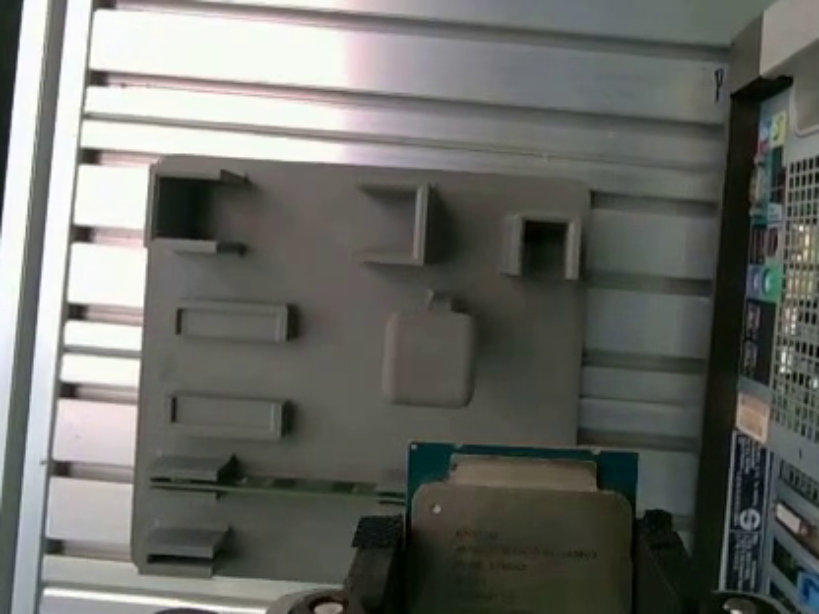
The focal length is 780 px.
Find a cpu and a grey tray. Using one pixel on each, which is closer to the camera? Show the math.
Cpu: pixel (504, 575), depth: about 14.8 cm
Grey tray: pixel (280, 412), depth: about 37.5 cm
Compare the depths: 14.8 < 37.5
Answer: cpu
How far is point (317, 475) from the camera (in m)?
0.387
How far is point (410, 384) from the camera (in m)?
0.248
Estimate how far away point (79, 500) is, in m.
0.394
